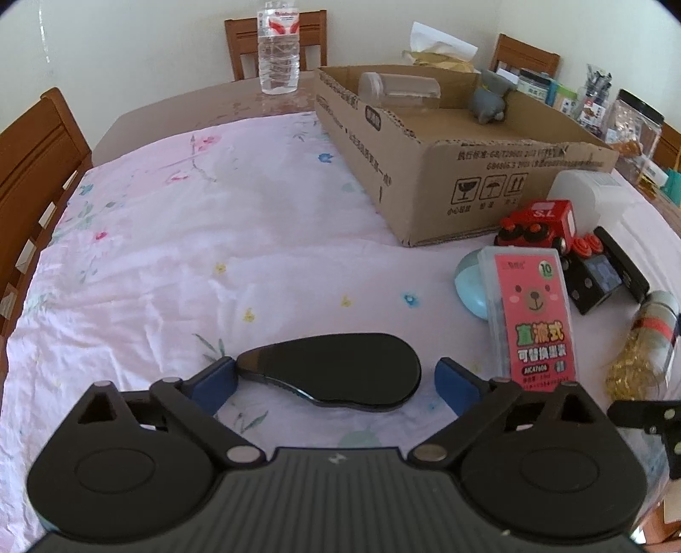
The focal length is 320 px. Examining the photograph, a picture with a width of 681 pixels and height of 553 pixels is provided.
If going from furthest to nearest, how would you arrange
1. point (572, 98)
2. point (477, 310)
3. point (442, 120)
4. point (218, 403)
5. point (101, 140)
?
point (572, 98), point (101, 140), point (442, 120), point (477, 310), point (218, 403)

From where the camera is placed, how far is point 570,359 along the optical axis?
135mm

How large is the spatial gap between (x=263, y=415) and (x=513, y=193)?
0.21 metres

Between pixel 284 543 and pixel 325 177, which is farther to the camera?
pixel 325 177

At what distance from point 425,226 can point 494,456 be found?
0.521ft

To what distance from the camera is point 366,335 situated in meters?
0.15

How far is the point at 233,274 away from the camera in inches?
7.34

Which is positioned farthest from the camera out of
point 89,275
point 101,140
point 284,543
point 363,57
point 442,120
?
point 363,57

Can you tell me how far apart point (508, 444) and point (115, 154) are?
1.639ft

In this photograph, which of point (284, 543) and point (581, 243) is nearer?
point (284, 543)

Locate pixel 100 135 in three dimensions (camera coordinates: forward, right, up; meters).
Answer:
(0.929, -0.980, 0.621)

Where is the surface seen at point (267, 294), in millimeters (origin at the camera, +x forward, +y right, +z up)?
(178, -40, -5)

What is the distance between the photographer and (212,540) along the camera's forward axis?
0.113 feet

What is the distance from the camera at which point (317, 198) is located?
0.786 feet

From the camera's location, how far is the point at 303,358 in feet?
0.46

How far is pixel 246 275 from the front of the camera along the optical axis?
186 mm

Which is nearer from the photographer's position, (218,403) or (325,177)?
(218,403)

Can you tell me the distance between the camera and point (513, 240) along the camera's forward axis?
0.18 metres

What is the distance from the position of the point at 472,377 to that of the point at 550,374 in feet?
0.21

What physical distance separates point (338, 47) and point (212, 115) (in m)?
0.99

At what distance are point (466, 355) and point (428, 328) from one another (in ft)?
0.09

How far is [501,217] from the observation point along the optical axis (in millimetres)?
210

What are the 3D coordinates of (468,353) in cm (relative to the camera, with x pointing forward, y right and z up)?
(15.8, 7.1, -3.6)
